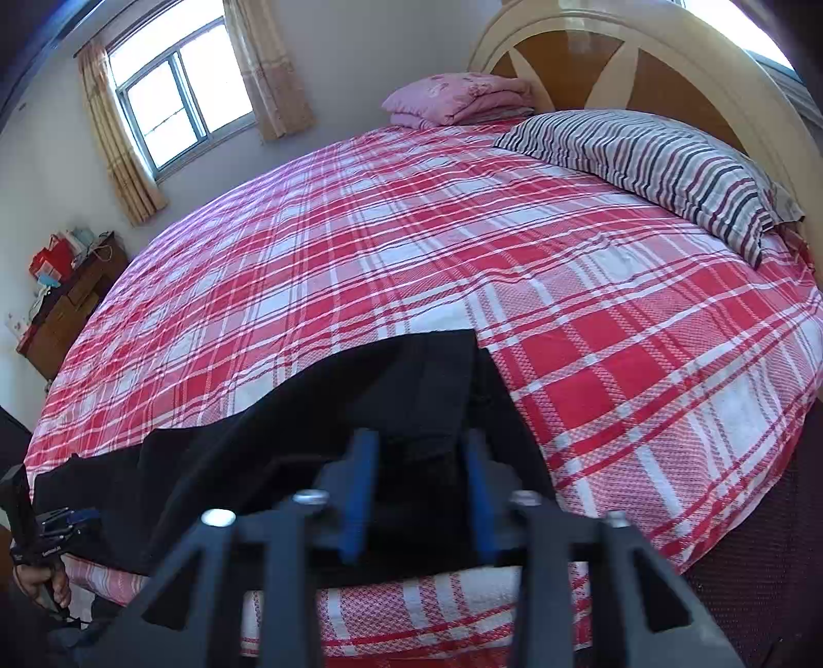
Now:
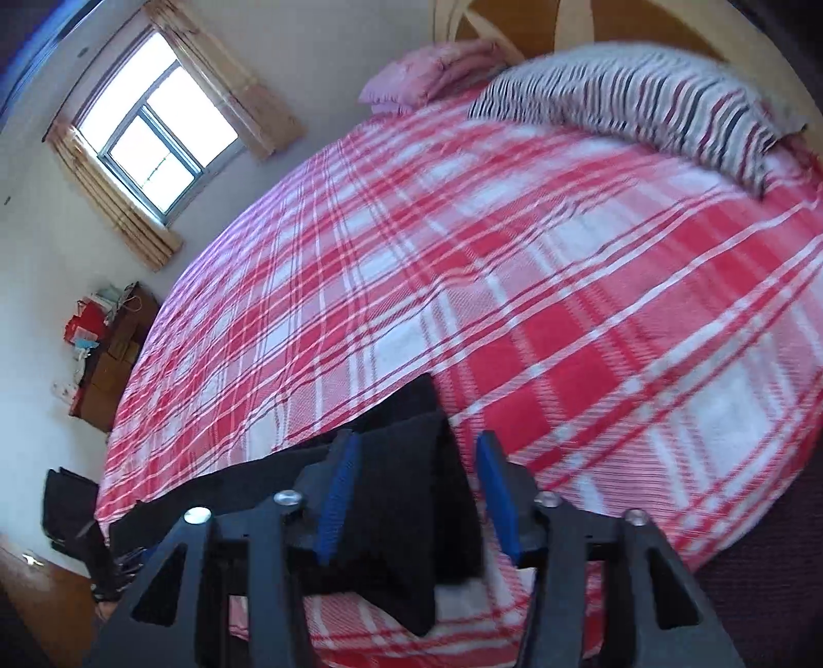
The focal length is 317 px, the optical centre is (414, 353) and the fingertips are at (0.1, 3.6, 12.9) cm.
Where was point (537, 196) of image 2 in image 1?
[569, 225]
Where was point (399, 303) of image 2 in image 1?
[436, 288]
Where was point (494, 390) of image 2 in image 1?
[553, 372]
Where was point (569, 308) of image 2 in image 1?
[613, 316]
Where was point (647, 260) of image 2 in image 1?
[672, 292]
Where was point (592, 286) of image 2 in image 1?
[629, 303]
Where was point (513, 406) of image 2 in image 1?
[575, 386]
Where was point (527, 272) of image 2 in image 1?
[571, 282]
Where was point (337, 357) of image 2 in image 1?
[361, 327]
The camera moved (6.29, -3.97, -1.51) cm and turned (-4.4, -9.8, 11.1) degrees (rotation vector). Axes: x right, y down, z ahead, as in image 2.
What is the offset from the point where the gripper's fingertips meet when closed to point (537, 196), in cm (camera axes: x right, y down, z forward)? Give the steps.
In image 1: (569, 225)
Lens distortion: too large to triangulate
Estimated depth ≈ 26.8 cm
Right of the camera ≈ 12.1 cm
Down from the camera ≈ -15.6 cm
From the fingertips = (right, down, depth) - fingertips = (12.1, -15.6, 26.8) - (0.1, 3.6, 12.9) = (12.0, -19.2, 13.9) cm
Between the fingers? no
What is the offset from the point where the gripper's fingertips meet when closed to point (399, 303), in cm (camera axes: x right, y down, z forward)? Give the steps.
In image 1: (436, 288)
Lens distortion: small
Corrected for the turn = (436, 288) rotated by (4.4, 9.8, -11.1) degrees = (476, 252)
Shift in x = 476 - 399 = 77 px
Pixels from centre = 476 - 414 = 62 px
Depth = (focal length · move right - pixels from centre · move ahead) / shift = (317 · 6.29 - 62 · (-1.51)) / 77 = (1993.93 - (-93.62)) / 77 = 2087.55 / 77 = 27.1 cm
Right of the camera = (x - centre x) · depth / focal length = (399 - 414) · 27.1 / 317 = -1.3 cm
Down from the camera = (y - centre y) · depth / focal length = (303 - 353) · 27.1 / 317 = -4.3 cm
From the fingertips = (right, down, depth) - fingertips = (-1.3, -4.3, 27.1) - (0.1, 3.6, 12.9) = (-1.4, -7.9, 14.2) cm
Between the fingers? no
